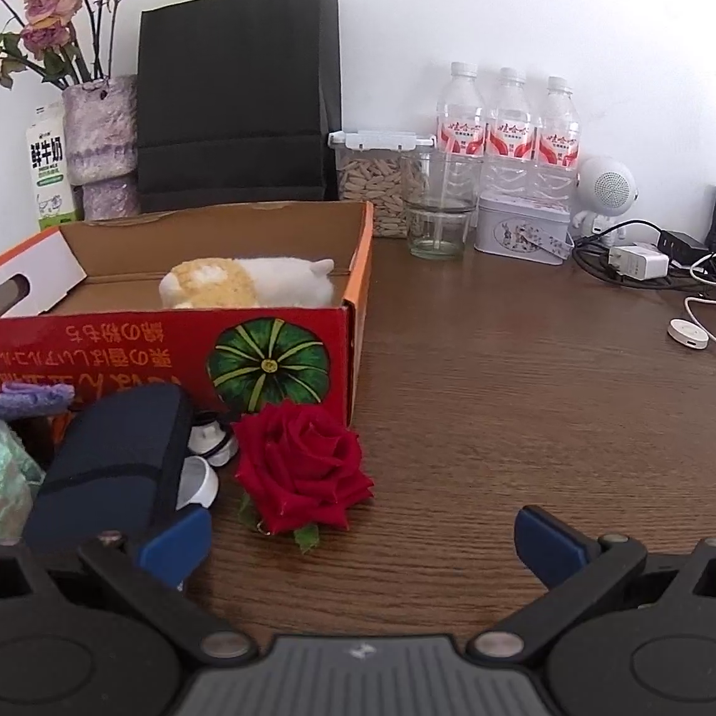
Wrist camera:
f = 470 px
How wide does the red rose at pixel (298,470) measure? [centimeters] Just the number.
5.0
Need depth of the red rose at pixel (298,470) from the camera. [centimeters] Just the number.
18.0
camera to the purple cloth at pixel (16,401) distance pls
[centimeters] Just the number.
16.6
